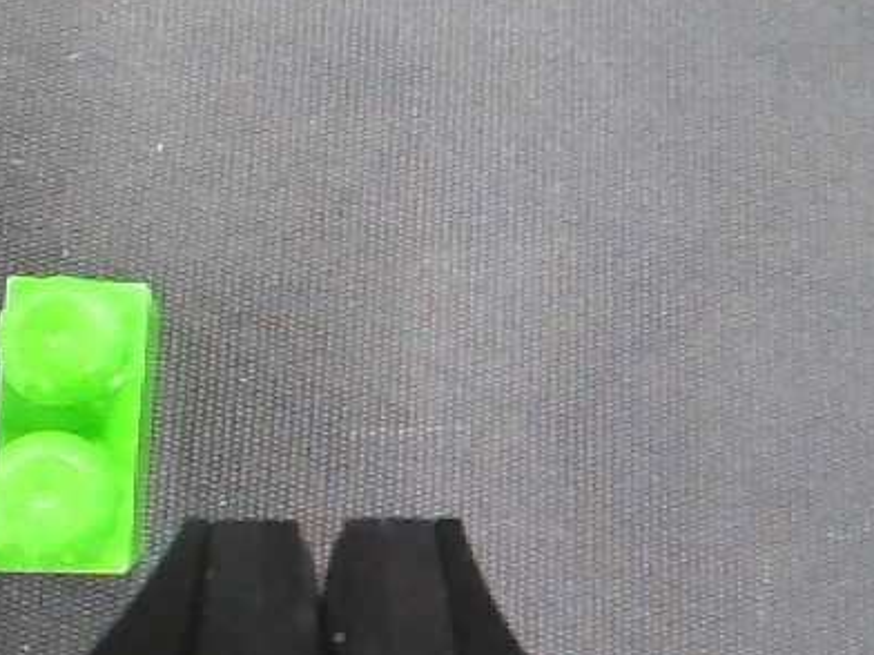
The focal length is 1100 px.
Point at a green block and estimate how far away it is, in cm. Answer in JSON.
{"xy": [63, 484], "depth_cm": 22.0}
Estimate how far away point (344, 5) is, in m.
0.293
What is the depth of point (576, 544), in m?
0.272
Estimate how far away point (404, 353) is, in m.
0.278
